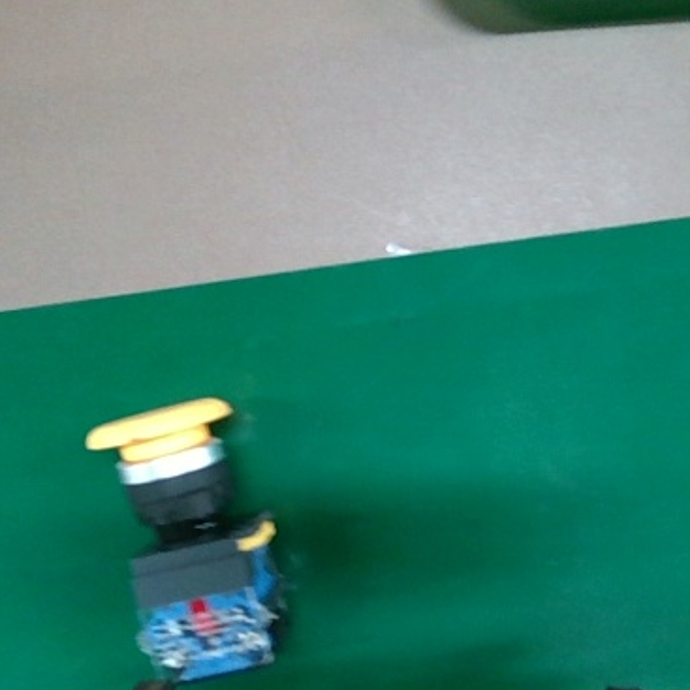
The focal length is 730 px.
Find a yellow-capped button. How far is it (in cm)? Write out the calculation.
Position in the image: (158, 433)
Opposite edges: (101, 448), (232, 413)
Apparent span = sqrt((232 - 101)^2 + (448 - 413)^2) = 136 px
True span ≈ 3.8 cm
Depth = focal length * true span / apparent span = 730 * 3.8 / 136 = 20.4 cm
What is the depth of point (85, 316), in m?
0.219
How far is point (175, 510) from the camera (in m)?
0.211
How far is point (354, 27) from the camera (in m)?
0.280
